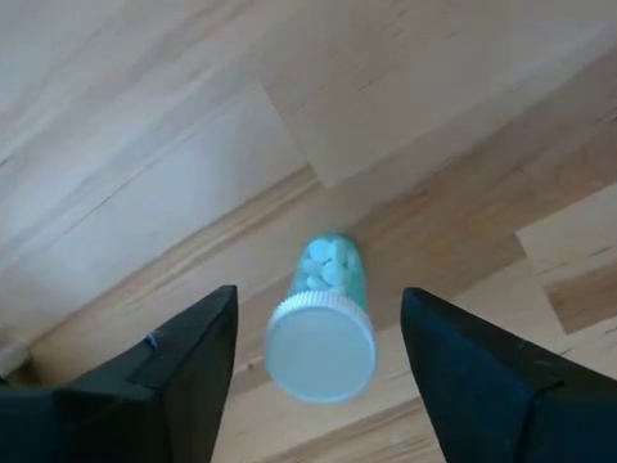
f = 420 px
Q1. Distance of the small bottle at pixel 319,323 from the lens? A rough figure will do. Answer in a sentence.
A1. The photo places the small bottle at pixel 319,323 at a depth of 90 millimetres.

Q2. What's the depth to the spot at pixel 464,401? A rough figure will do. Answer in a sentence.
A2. In this image, the depth of the spot at pixel 464,401 is roughly 77 millimetres.

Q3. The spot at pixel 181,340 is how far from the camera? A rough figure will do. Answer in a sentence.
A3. Measured from the camera, the spot at pixel 181,340 is 73 millimetres away.

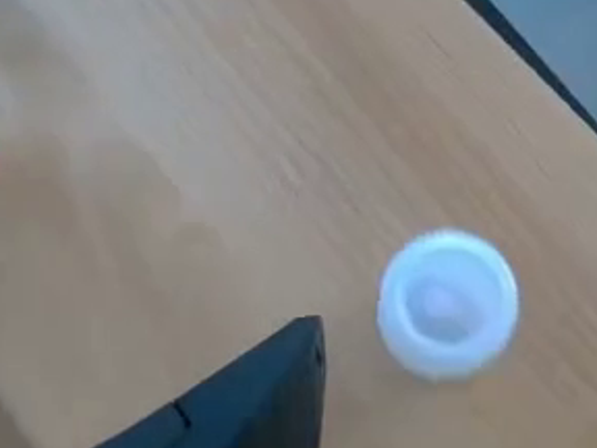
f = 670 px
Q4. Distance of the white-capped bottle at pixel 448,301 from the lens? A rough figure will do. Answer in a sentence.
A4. The photo places the white-capped bottle at pixel 448,301 at a depth of 147 millimetres.

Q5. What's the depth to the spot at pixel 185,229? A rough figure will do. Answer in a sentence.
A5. In this image, the depth of the spot at pixel 185,229 is roughly 229 millimetres.

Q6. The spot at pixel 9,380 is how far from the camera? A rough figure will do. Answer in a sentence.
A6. Measured from the camera, the spot at pixel 9,380 is 222 millimetres away.

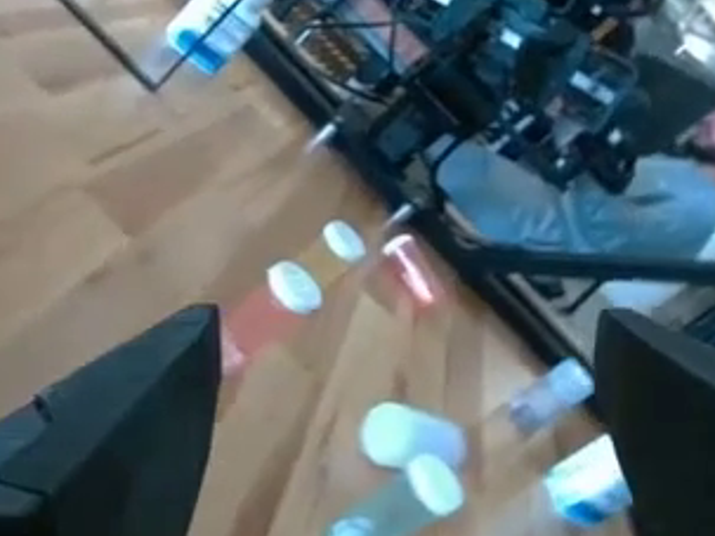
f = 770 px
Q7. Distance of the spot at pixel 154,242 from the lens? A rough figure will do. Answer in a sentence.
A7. The photo places the spot at pixel 154,242 at a depth of 398 millimetres.

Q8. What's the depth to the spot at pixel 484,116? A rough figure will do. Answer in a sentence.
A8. In this image, the depth of the spot at pixel 484,116 is roughly 704 millimetres.

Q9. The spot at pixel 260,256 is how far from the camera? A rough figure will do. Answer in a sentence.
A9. Measured from the camera, the spot at pixel 260,256 is 476 millimetres away.

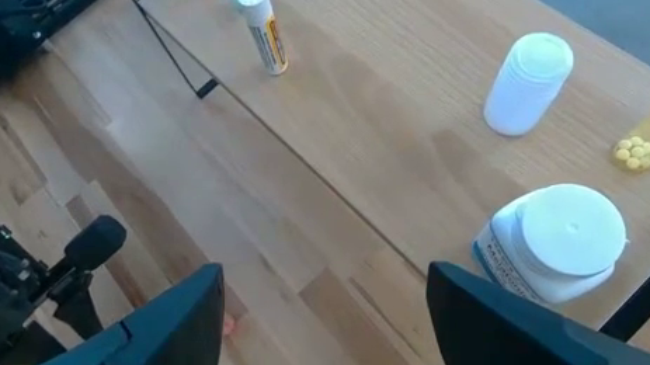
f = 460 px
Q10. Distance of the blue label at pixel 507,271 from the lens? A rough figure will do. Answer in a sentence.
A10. The photo places the blue label at pixel 507,271 at a depth of 225 millimetres.

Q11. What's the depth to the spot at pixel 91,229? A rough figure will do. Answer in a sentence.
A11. In this image, the depth of the spot at pixel 91,229 is roughly 351 millimetres.

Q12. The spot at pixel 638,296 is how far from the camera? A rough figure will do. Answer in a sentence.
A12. Measured from the camera, the spot at pixel 638,296 is 236 millimetres away.

